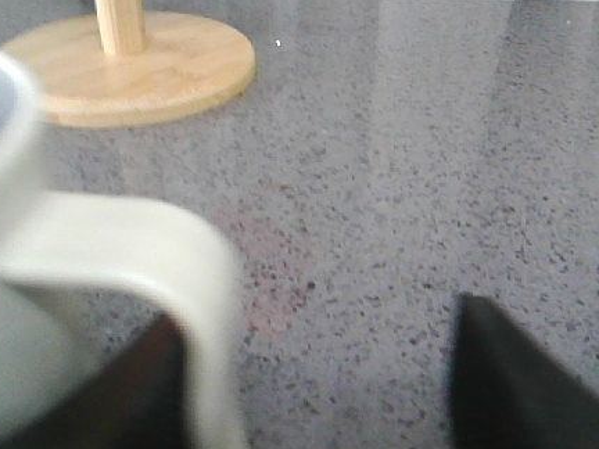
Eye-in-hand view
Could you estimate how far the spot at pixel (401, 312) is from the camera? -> Approx. 206 millimetres
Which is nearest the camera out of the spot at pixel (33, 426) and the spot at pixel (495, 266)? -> The spot at pixel (33, 426)
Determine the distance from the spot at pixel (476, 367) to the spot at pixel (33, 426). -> Approx. 73 millimetres
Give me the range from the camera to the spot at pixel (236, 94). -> Approx. 336 millimetres
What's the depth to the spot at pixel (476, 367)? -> Approx. 119 millimetres
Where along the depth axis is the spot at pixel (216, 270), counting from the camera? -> Approx. 102 millimetres
